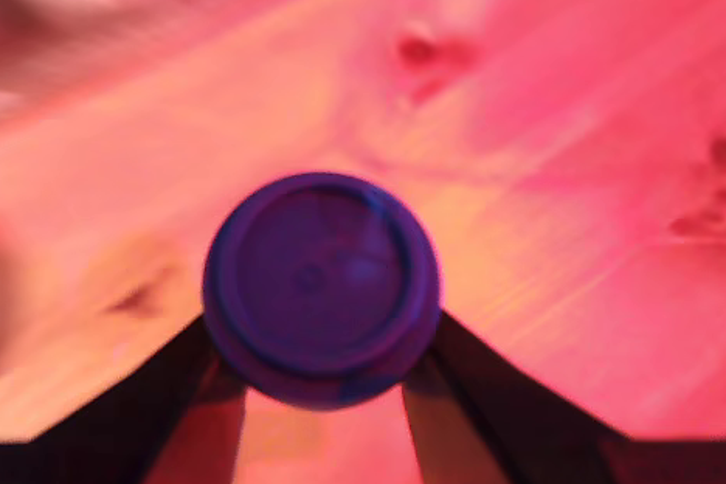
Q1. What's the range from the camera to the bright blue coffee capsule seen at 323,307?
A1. Roughly 9.2 cm.

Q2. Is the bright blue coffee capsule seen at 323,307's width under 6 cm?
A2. Yes.

